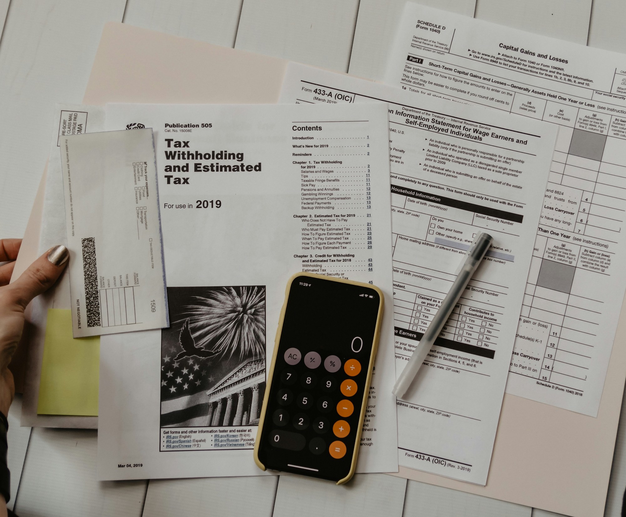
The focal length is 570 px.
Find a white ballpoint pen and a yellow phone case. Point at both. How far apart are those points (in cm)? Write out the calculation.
White ballpoint pen: at (443, 312), depth ≈ 41.7 cm
Yellow phone case: at (368, 371), depth ≈ 40.9 cm
Offset in the image plane ≈ 6.9 cm
Depth offset = 41.7 - 40.9 = 0.8 cm
Distance = √(offset in the image plane² + depth offset²) = √(6.9² + 0.8²) = 6.9 cm
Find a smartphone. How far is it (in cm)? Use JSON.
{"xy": [320, 378], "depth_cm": 40.7}
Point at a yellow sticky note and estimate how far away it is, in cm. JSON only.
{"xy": [68, 369], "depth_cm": 41.0}
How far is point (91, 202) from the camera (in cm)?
41.6
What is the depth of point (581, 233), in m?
0.432
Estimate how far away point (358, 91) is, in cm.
43.5
